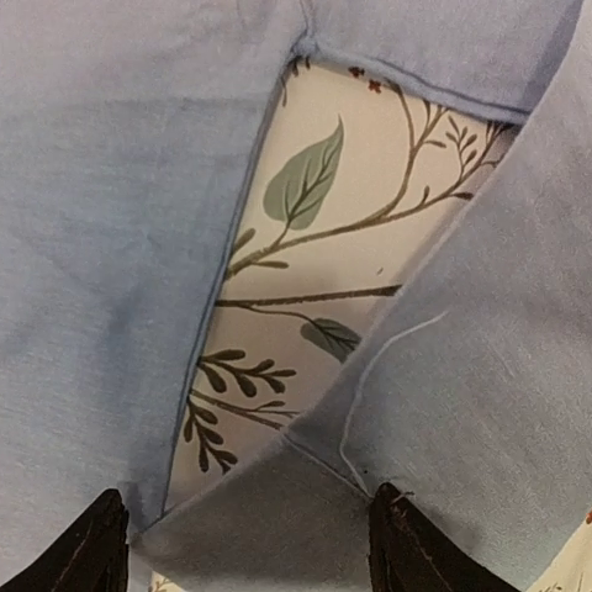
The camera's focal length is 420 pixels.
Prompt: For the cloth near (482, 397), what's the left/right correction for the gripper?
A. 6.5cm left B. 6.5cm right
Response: B.

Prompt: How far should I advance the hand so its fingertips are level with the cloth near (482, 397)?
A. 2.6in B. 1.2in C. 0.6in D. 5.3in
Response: C.

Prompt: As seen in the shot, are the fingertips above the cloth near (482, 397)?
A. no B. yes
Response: A.

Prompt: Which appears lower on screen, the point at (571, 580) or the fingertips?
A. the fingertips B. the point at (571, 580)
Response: B.

